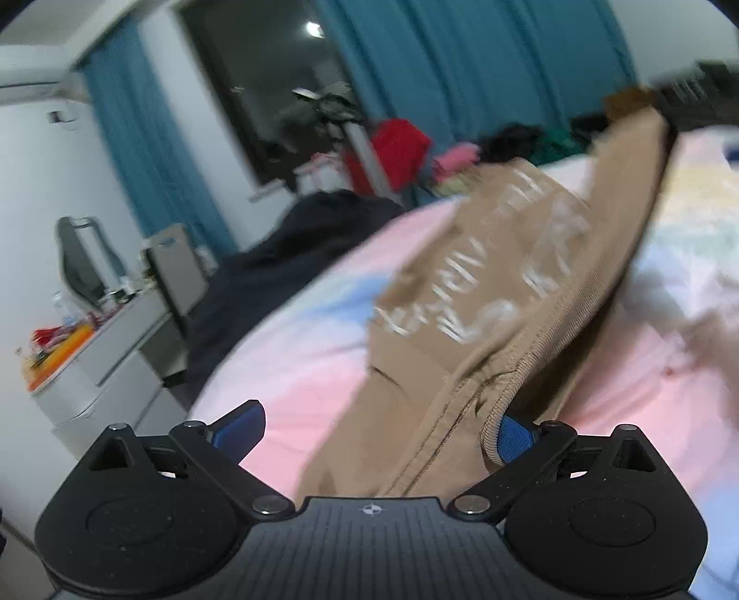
The distance between the lens and the bed at (x=296, y=351) is 0.43 m.
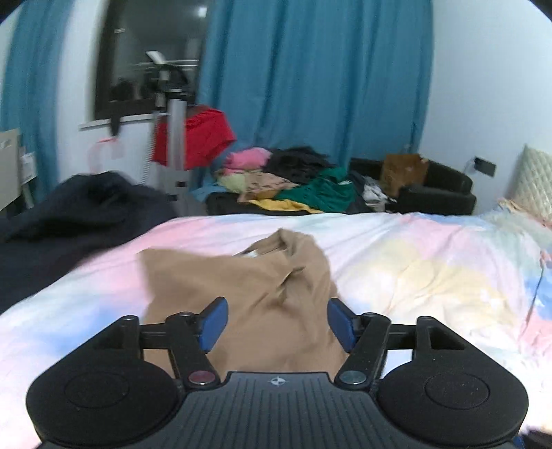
The distance between the lens and the tan garment at (x=255, y=297) is 0.28 m.
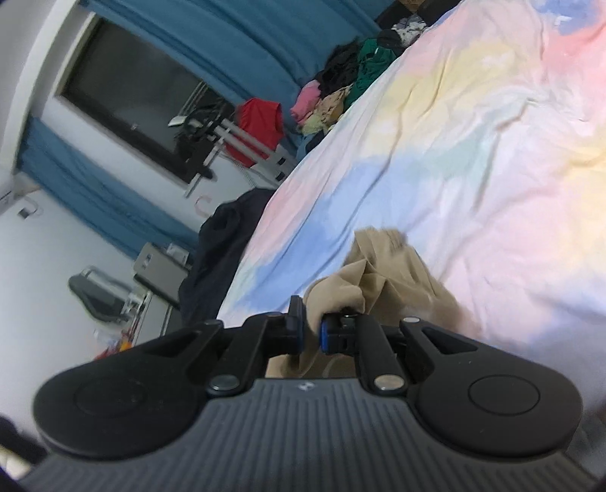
The distance between the lens and the sheet at (x=473, y=151) is 0.35 m.
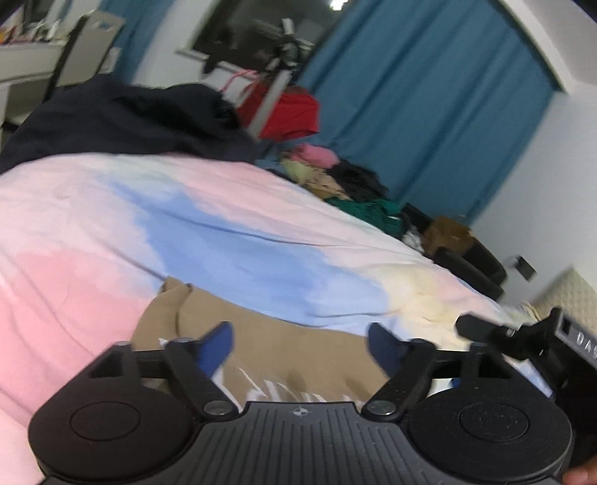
The distance between the lens and the dark navy garment at (x=123, y=119) is 0.33 m.
